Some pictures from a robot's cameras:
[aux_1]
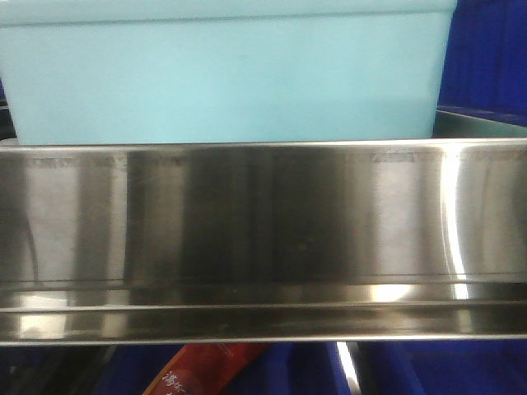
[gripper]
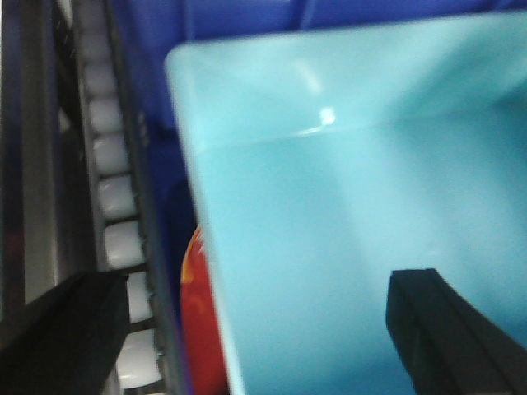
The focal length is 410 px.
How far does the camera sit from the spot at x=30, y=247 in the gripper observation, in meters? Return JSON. {"result_m": 0.280}
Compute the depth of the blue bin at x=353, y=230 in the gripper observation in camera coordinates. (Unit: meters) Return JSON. {"result_m": 0.299}
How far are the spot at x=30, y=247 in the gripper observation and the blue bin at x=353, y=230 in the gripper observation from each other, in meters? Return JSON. {"result_m": 0.226}
